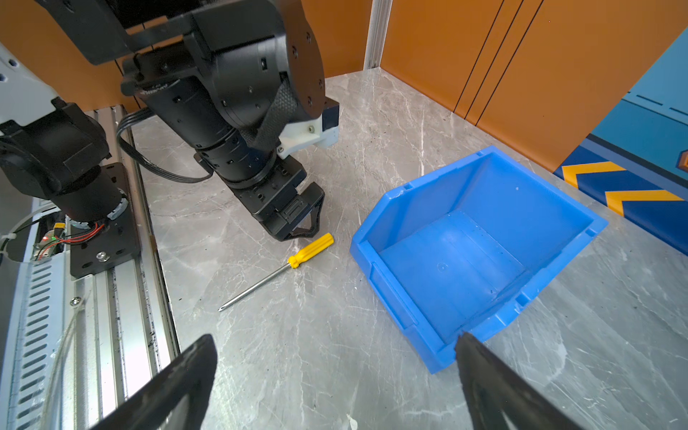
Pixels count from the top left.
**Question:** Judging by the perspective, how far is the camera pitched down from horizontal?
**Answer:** ~49°

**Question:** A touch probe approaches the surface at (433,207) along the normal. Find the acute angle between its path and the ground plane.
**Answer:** ~0°

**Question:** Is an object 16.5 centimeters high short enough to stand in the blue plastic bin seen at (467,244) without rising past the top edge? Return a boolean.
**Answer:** False

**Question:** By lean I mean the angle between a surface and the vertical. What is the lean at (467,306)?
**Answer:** ~88°

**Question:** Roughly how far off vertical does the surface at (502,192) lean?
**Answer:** ~3°

